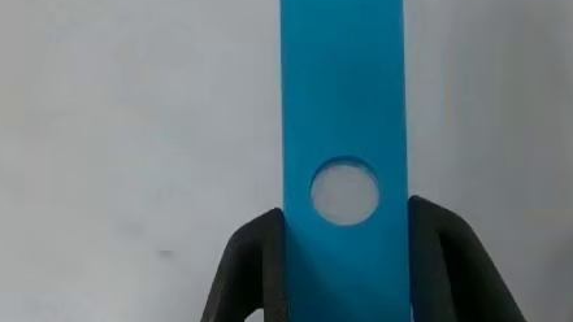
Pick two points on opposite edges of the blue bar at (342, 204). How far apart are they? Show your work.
Actual size ≈ 1.9 cm
Edge pixels: (283, 206), (405, 203)
Size in pixels = √((405 - 283)² + (206 - 203)²) = 122 px
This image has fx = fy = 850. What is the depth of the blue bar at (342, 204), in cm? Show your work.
Depth = focal length × actual size / size in pixels = 850 × 1.9 / 122 = 13.2 cm
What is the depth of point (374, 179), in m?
0.133
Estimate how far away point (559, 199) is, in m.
0.164
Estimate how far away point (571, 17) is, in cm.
16.7
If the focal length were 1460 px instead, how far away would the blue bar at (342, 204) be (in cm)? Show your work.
Depth = focal length × actual size / size in pixels = 1460 × 1.9 / 122 = 22.7 cm
